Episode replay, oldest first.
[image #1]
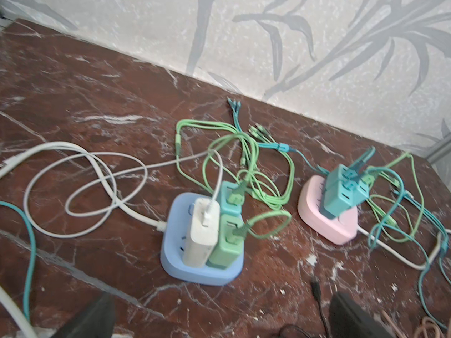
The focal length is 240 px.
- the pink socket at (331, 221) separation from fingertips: 0.343 m
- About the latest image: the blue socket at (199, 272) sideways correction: Left by 0.022 m
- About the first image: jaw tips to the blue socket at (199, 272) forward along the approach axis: 0.126 m
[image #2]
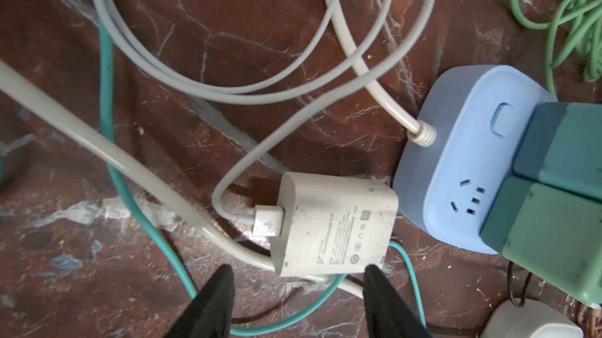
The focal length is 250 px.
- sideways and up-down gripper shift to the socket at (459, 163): Right by 0.087 m, up by 0.017 m
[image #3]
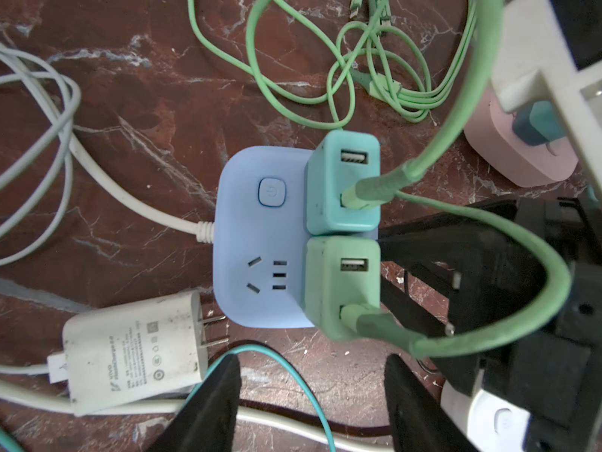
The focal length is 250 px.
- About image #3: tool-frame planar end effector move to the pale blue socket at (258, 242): Left by 0.029 m, up by 0.015 m
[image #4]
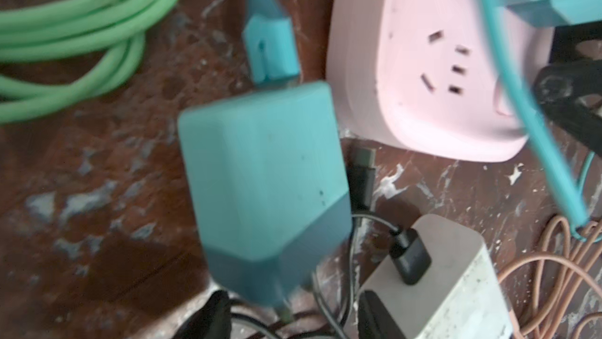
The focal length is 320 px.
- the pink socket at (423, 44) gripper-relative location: Right by 0.040 m, up by 0.066 m, forward by 0.035 m
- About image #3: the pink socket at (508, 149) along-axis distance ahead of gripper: 0.137 m
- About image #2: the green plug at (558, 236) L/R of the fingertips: Right
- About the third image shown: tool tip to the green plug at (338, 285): 0.031 m
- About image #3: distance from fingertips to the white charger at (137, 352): 0.097 m
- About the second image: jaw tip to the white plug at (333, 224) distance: 0.034 m
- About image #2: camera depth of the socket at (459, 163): 0.132 m
